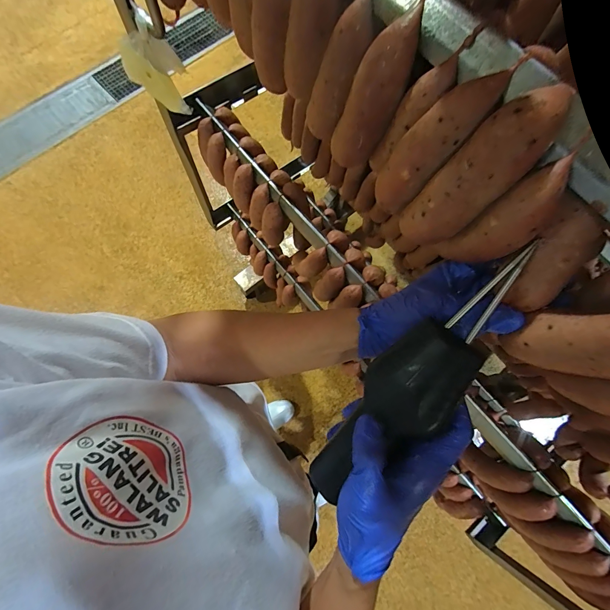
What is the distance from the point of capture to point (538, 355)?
21.8 centimetres

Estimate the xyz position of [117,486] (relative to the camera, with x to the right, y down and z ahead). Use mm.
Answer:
(-103, 100, 179)

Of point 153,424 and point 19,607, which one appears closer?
point 19,607

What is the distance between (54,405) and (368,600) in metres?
0.251

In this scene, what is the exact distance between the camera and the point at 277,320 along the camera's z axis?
12.69 inches

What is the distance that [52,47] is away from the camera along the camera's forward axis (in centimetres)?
165.3

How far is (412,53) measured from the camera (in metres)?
0.202

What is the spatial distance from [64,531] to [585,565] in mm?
558

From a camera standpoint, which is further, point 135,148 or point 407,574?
point 135,148

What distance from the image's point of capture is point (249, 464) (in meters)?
0.288

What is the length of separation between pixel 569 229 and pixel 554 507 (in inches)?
15.60

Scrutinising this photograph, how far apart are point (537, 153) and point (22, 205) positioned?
6.490 feet

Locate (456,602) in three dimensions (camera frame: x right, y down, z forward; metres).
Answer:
(0.515, 1.012, 1.110)

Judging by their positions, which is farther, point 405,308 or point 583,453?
point 583,453

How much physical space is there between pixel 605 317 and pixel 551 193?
82 millimetres

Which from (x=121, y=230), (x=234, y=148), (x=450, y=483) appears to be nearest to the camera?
(x=234, y=148)

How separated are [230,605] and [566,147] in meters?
0.306

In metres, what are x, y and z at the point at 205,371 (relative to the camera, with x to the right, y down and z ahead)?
(-0.097, 0.065, 0.320)

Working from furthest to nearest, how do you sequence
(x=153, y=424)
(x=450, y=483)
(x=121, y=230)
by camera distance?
1. (x=121, y=230)
2. (x=450, y=483)
3. (x=153, y=424)

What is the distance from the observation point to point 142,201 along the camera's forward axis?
145.0 cm

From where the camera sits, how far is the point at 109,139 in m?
1.561

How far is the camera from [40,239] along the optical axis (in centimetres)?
139.6

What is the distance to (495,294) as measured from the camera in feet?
0.720
